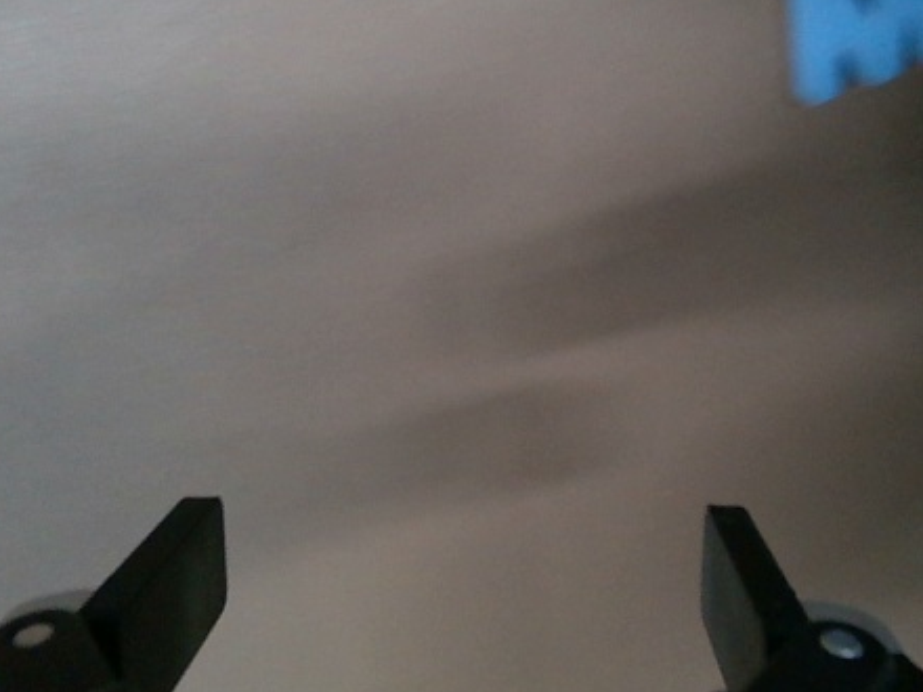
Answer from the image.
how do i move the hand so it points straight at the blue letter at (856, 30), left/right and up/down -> Right: 3.6 inches, then up: 4.3 inches
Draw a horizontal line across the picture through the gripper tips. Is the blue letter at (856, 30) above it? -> Yes
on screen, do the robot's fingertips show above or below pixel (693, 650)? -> Above
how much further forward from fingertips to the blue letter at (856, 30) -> 1.5 inches
